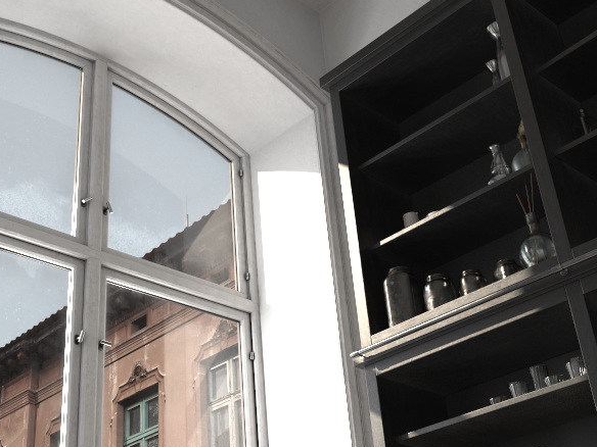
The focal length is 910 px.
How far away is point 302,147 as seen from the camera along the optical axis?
430 cm

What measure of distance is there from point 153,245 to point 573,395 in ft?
6.21

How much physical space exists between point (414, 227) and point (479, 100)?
0.51 meters

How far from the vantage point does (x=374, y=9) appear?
4434 millimetres

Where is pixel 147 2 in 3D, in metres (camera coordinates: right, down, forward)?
(-0.65, -0.95, 3.85)

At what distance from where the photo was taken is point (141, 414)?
3.50 meters

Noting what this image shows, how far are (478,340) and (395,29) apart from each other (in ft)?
4.38

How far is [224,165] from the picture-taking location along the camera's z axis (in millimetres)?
4492

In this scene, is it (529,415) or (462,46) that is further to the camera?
(462,46)

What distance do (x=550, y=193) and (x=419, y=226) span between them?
56 centimetres

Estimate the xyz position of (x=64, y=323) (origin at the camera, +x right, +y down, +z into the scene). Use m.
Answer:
(-0.89, 0.38, 3.42)

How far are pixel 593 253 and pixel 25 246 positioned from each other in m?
2.03

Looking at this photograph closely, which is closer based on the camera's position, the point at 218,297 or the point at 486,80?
the point at 486,80

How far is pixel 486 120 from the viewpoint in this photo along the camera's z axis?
11.2 feet

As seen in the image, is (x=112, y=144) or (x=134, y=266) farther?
(x=112, y=144)

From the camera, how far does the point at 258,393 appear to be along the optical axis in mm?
3947

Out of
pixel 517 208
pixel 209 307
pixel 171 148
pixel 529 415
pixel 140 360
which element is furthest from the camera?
pixel 171 148

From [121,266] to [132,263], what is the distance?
0.06 metres

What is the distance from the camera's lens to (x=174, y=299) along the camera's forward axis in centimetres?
386

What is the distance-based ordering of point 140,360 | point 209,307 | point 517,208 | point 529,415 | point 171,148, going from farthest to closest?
point 171,148
point 209,307
point 140,360
point 517,208
point 529,415

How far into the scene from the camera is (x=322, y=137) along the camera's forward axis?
14.0 ft

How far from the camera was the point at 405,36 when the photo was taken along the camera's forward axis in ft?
11.8

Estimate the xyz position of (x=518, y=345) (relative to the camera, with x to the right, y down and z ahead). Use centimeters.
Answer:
(72, 40, 302)
